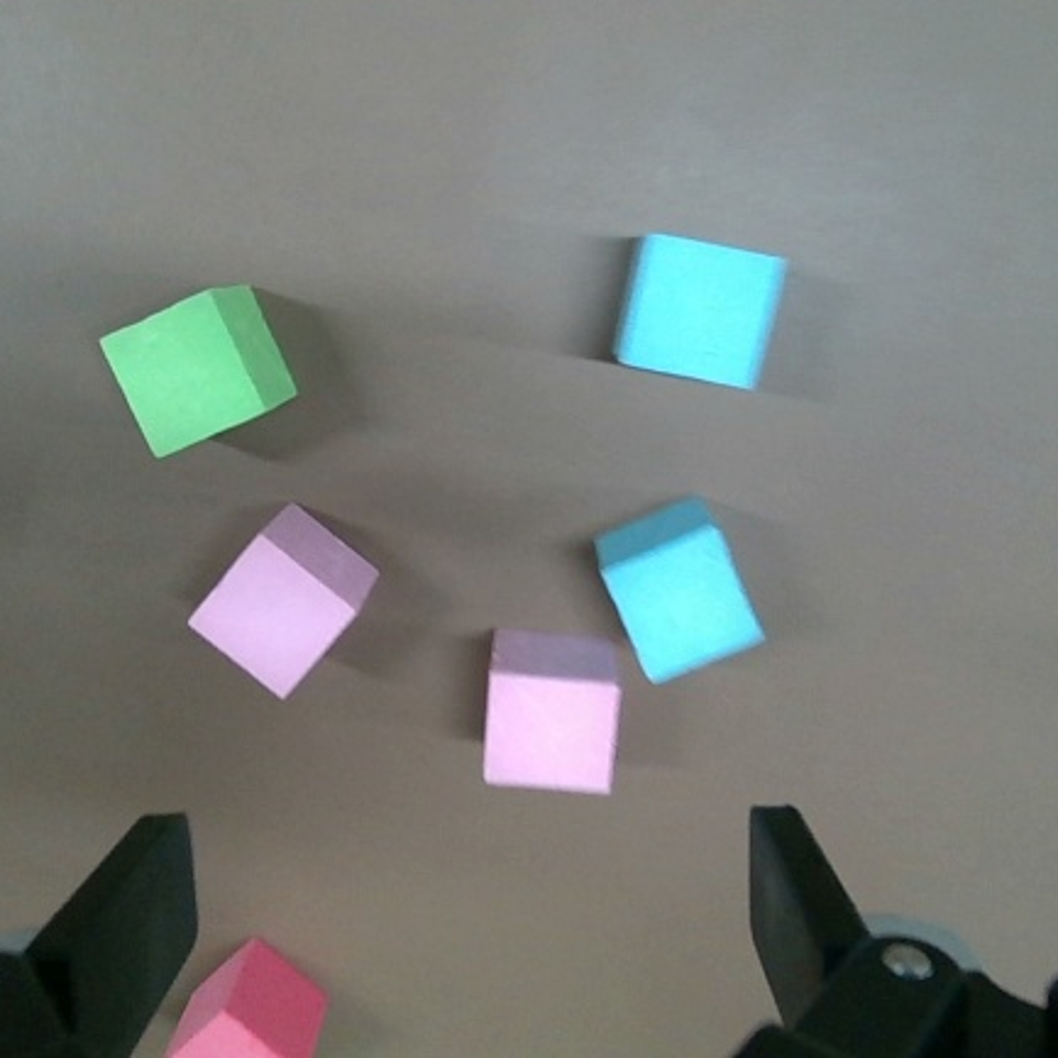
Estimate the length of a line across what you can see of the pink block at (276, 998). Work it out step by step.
Real size ≈ 7.7 cm
Edges: (191, 998), (326, 998)
Size in the image = 326 − 191 = 135 px
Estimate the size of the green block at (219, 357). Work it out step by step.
Real size ≈ 7.3 cm
Edges: (128, 400), (270, 335)
Size in the image = √((270 − 128)² + (400 − 335)²) = 156 px
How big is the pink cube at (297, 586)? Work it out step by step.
Real size ≈ 7.8 cm
Edges: (236, 661), (337, 538)
Size in the image = √((337 − 236)² + (661 − 538)²) = 159 px
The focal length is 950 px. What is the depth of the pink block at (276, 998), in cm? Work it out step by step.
Distance from the camera = focal length × real size ÷ size in the image = 950 × 7.7 ÷ 135 = 54.2 cm
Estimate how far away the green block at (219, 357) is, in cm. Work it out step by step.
Distance from the camera = focal length × real size ÷ size in the image = 950 × 7.3 ÷ 156 = 44.5 cm
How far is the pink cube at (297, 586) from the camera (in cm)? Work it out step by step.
Distance from the camera = focal length × real size ÷ size in the image = 950 × 7.8 ÷ 159 = 46.6 cm
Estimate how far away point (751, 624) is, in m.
0.45
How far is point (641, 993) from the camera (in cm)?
56.4
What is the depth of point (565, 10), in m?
0.45
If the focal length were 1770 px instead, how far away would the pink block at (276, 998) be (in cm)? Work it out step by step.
Distance from the camera = focal length × real size ÷ size in the image = 1770 × 7.7 ÷ 135 = 101.0 cm
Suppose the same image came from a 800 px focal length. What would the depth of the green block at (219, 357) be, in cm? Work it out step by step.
Distance from the camera = focal length × real size ÷ size in the image = 800 × 7.3 ÷ 156 = 37.4 cm
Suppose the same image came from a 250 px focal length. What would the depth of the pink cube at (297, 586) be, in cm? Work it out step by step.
Distance from the camera = focal length × real size ÷ size in the image = 250 × 7.8 ÷ 159 = 12.3 cm
